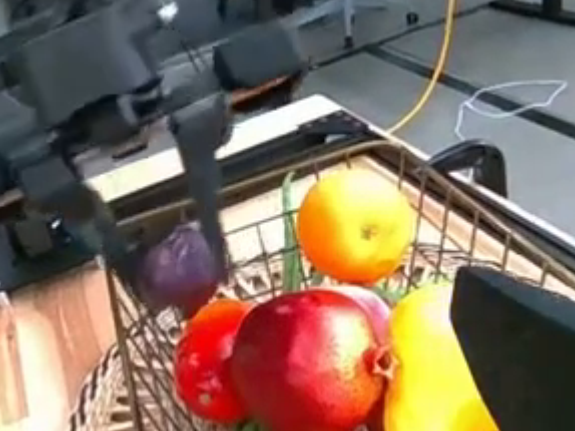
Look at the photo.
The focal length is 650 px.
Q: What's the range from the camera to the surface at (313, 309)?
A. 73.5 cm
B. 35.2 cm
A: B. 35.2 cm
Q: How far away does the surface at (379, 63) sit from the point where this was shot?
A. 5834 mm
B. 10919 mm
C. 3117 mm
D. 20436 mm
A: C. 3117 mm
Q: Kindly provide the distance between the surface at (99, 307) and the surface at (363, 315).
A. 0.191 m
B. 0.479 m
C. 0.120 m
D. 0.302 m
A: D. 0.302 m
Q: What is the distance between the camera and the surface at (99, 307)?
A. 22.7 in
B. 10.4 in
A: A. 22.7 in
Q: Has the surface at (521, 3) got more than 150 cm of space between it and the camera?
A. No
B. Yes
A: B. Yes
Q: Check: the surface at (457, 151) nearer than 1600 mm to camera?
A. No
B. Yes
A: B. Yes
